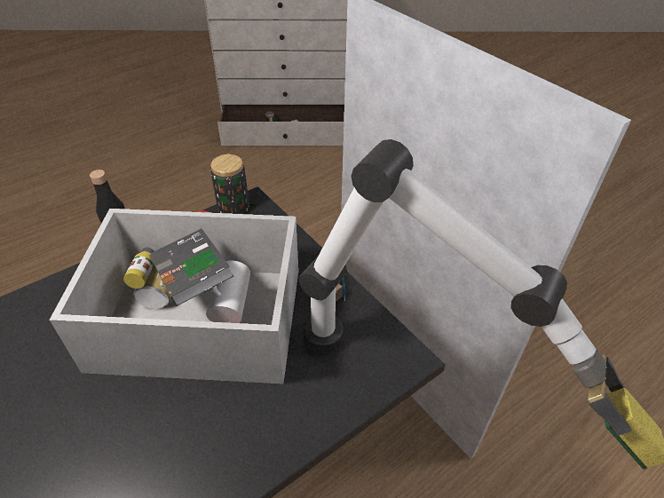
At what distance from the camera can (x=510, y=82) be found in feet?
3.36

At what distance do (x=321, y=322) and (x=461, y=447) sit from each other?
105.6cm

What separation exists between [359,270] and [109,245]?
37.19 inches

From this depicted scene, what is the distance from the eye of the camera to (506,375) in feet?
4.69

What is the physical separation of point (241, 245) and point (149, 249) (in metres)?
0.20

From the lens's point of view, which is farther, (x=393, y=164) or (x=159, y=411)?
(x=159, y=411)

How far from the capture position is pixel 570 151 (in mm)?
982

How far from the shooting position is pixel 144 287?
109.8 centimetres

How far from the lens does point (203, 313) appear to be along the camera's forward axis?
3.742 ft

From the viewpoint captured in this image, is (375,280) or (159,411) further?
(375,280)

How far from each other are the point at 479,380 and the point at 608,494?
0.64 m

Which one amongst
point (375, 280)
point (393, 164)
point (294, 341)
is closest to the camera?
point (393, 164)

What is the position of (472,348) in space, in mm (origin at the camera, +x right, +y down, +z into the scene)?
(401, 284, 1503)

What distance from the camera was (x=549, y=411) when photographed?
191.5 cm

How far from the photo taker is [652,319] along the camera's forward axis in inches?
87.51

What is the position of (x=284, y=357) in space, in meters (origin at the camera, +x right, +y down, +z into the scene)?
(-0.092, 0.210, 1.021)

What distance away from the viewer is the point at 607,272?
2.41 metres
